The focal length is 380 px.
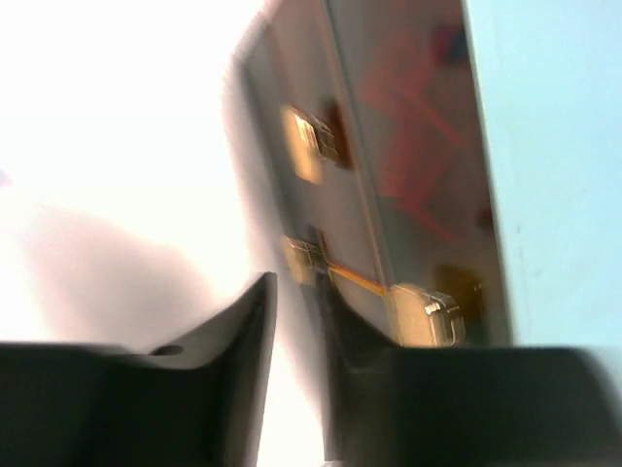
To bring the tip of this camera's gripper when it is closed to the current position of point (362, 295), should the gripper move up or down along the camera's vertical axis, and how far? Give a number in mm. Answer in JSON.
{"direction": "down", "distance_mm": 20}

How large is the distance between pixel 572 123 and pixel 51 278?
327mm

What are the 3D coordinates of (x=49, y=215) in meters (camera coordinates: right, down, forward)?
(-0.191, -0.017, 0.274)

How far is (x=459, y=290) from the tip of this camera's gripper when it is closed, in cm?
6.7

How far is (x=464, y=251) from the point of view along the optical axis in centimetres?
14.4

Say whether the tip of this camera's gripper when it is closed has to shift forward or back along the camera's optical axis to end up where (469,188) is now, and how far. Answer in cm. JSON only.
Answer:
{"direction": "back", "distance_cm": 1.9}

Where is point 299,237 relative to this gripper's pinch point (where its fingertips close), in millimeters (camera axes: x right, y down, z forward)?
(-4, -18, 191)

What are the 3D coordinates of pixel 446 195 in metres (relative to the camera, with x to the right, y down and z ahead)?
(0.051, -0.017, 0.142)

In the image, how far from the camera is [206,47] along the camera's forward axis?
29.9 cm

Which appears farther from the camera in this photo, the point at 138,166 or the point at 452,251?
the point at 138,166

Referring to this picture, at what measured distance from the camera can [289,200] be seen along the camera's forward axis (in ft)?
1.085

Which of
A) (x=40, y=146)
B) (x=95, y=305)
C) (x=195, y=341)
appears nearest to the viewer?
(x=195, y=341)

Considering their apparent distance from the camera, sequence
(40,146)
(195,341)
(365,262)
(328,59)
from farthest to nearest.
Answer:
(40,146) > (365,262) > (328,59) > (195,341)

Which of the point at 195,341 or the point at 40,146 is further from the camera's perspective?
the point at 40,146

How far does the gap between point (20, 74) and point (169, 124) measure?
3.90 inches

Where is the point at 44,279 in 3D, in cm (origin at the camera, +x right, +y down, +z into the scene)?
(-19.7, 3.0, 27.7)

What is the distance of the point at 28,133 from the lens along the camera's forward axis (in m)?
0.264

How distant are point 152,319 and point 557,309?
28.0 cm

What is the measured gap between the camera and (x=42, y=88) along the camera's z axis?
0.264 metres

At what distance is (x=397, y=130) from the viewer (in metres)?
0.157

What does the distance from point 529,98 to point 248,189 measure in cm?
23.7

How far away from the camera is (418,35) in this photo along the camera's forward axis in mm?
127

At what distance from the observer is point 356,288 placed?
10.01 inches

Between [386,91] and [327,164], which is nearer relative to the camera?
[386,91]

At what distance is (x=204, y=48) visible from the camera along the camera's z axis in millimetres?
299

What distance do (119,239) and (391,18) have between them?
0.249 meters

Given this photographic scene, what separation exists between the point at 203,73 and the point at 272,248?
0.504ft
